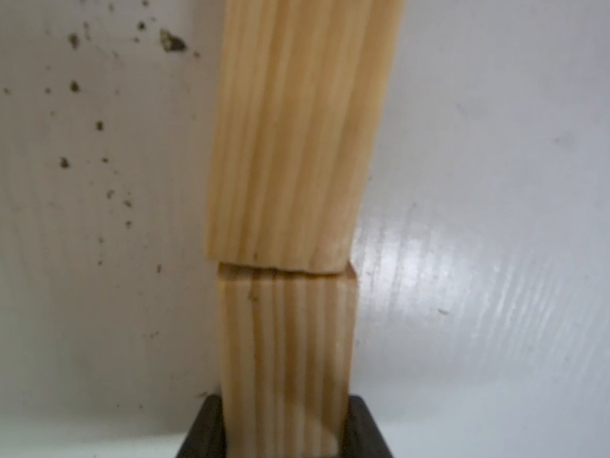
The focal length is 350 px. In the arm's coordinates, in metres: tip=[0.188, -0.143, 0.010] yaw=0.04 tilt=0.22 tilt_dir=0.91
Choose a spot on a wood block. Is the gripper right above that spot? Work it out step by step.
Wood block: pixel (302, 111)
Spot straight below the gripper: (285, 413)
Offset right in the picture ≈ 0.001 m
Offset up in the picture ≈ 0.075 m
Picture right, in the arm's axes = (cos(yaw), sin(yaw)) = (cos(0.04), sin(0.04)) = (0.999, 0.040)
Picture up, in the arm's axes = (-sin(yaw), cos(yaw)) = (-0.040, 0.999)
Move = offset right · picture right + offset up · picture up = 0.001 · (0.999, 0.040) + 0.075 · (-0.040, 0.999) = (-0.002, 0.075) m
Target = tip + move = (0.188, -0.143) + (-0.002, 0.075) = (0.186, -0.068) m
Length of the move = √((-0.002)² + 0.075²) = 0.075 m
Lined up (within 0.02 m)? 0.075 ≥ 0.02, so no
